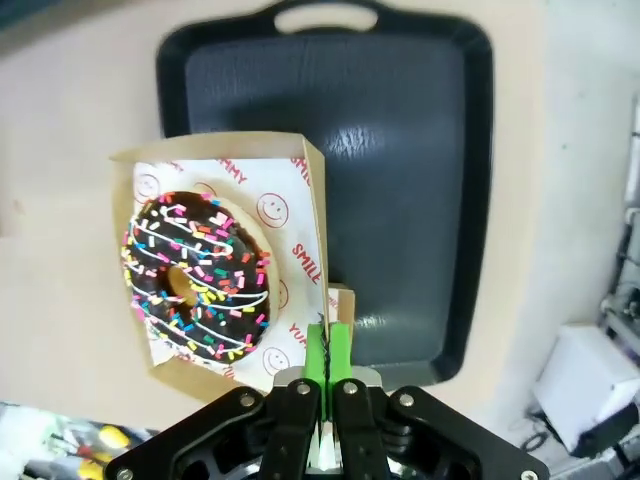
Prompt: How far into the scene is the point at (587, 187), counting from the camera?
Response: 1228 mm

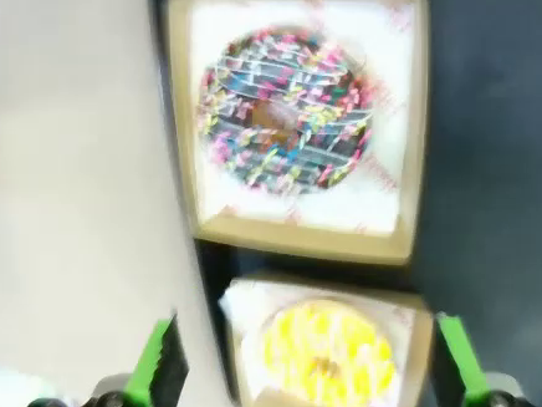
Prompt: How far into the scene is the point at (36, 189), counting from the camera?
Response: 380 mm

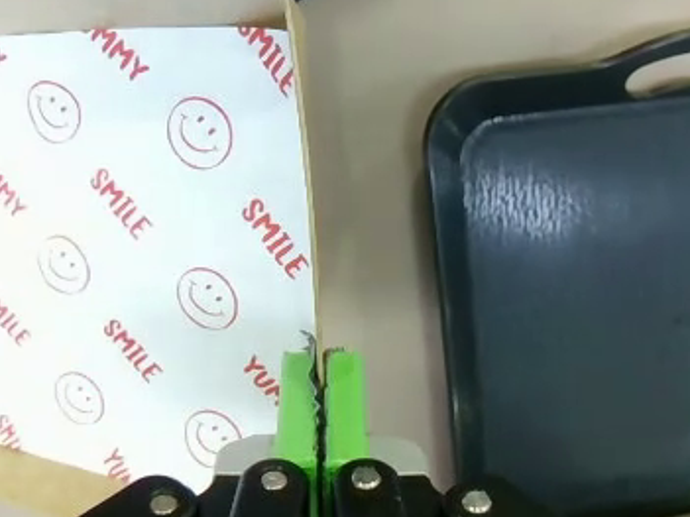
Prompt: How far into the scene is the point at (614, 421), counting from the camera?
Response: 352 mm

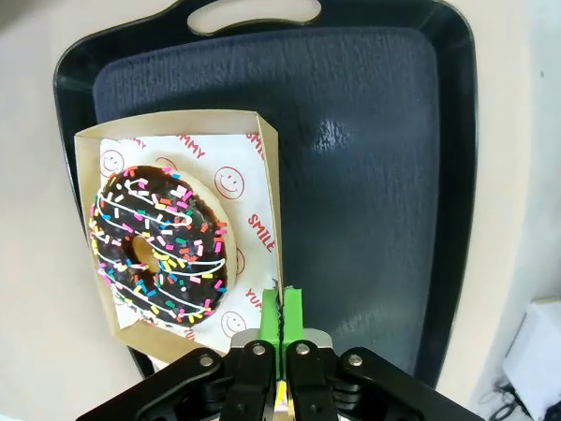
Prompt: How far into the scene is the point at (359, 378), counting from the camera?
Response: 88 mm

